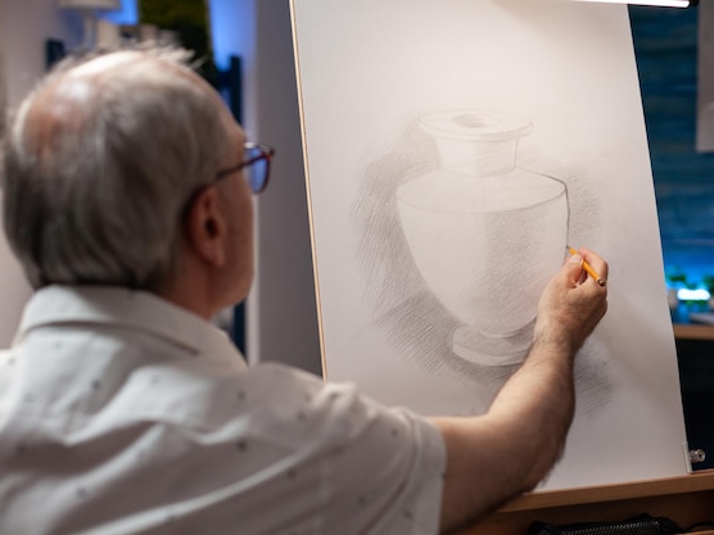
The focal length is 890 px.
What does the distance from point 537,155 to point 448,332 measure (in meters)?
0.40

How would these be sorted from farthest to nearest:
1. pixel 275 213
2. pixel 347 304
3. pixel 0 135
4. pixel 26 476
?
pixel 275 213 → pixel 0 135 → pixel 347 304 → pixel 26 476

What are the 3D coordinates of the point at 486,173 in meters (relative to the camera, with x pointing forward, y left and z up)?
(1.72, -0.25, 0.18)

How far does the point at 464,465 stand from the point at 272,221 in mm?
1990

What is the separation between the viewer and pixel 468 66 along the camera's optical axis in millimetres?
1777

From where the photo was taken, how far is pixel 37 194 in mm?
934

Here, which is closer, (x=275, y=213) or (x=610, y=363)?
(x=610, y=363)

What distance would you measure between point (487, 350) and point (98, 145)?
960 millimetres

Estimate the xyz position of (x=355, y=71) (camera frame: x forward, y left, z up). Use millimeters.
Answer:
(1701, 4, 376)

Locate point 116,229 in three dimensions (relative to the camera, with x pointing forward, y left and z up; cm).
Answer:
(92, 25, 4)

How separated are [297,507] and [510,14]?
4.07 feet

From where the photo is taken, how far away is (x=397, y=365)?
1.64 metres

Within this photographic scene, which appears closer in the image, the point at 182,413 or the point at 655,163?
the point at 182,413

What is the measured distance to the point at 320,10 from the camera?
1.71m

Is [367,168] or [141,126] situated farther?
[367,168]

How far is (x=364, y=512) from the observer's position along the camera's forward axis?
952mm

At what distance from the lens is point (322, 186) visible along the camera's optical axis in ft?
5.43

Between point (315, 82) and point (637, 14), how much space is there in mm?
2145

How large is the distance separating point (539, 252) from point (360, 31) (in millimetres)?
548

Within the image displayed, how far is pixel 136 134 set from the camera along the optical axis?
911 millimetres

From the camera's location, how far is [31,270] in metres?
1.00

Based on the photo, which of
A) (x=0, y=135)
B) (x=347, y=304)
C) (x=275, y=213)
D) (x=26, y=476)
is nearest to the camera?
(x=26, y=476)

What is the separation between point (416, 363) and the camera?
5.40ft
